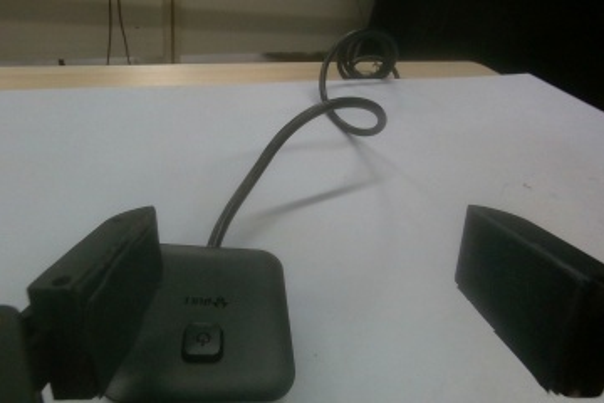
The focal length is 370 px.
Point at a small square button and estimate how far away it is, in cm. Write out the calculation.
Position in the image: (203, 343)
Endpoints: (183, 343), (222, 343)
Span in the image = 222 - 183 = 39 px
Actual span ≈ 1.2 cm
Depth = focal length * actual span / span in the image = 370 * 1.2 / 39 = 11.4 cm
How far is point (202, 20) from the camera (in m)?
1.351
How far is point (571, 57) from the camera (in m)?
0.850
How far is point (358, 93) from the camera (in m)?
0.432
